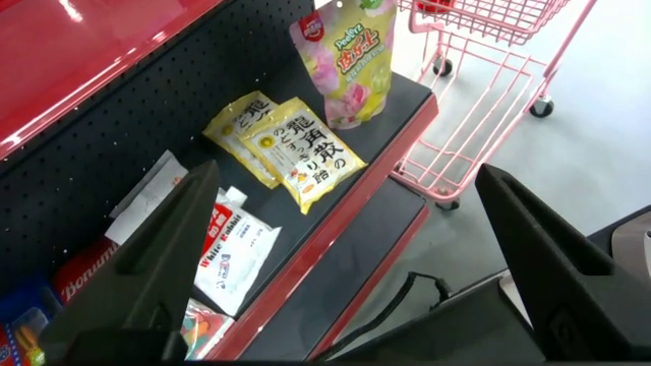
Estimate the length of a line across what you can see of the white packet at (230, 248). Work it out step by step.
True size ≈ 12.5 cm
Edge pixels: (206, 295), (249, 214)
Apparent size = √((249 − 206)² + (295 − 214)²) = 92 px
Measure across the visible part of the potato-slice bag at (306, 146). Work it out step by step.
True size ≈ 11.9 cm
Edge pixels: (274, 174), (328, 129)
Apparent size = √((328 − 274)² + (174 − 129)²) = 70 px
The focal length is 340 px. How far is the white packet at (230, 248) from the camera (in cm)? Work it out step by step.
Distance = focal length × true size / apparent size = 340 × 12.5 / 92 = 46.2 cm
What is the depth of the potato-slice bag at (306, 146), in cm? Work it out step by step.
Distance = focal length × true size / apparent size = 340 × 11.9 / 70 = 57.8 cm
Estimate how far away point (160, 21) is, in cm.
14.8
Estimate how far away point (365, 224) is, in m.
0.908
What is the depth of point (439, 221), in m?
1.010
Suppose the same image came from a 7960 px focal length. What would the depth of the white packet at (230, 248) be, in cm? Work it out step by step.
Distance = focal length × true size / apparent size = 7960 × 12.5 / 92 = 1081.5 cm
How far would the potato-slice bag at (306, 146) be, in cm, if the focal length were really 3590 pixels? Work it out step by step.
Distance = focal length × true size / apparent size = 3590 × 11.9 / 70 = 610.3 cm
